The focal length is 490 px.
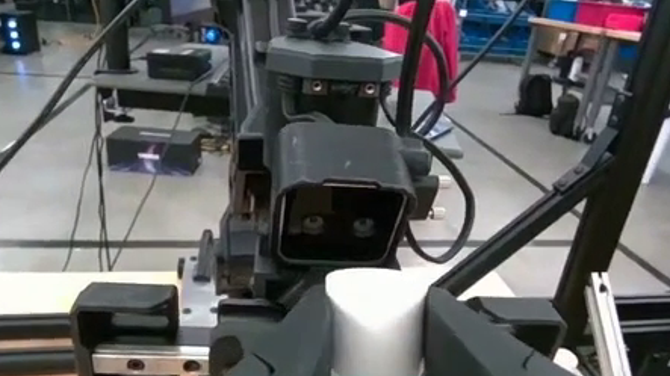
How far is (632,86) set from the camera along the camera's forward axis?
0.46 metres

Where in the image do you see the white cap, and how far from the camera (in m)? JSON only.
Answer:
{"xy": [377, 326], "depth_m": 0.092}

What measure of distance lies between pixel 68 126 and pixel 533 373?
4121 mm

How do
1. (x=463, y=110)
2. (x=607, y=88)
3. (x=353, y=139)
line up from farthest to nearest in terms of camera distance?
(x=463, y=110), (x=607, y=88), (x=353, y=139)

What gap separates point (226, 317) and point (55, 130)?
3.90m

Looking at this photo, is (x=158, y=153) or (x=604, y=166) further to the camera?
(x=158, y=153)

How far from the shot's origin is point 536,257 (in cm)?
245.7

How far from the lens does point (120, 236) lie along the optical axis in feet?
7.61

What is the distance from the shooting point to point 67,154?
123.13 inches

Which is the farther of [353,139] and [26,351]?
[26,351]

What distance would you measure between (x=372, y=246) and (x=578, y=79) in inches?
217.92

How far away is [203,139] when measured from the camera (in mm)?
3507

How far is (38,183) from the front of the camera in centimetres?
273.0

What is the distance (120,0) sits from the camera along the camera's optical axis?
1.02m

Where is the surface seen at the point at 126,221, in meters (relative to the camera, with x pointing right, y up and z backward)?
(-1.060, -0.170, -2.456)

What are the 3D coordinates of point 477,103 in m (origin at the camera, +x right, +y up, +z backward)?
(1.509, 0.893, -5.308)

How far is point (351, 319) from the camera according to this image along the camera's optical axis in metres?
0.09

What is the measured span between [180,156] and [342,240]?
9.869ft
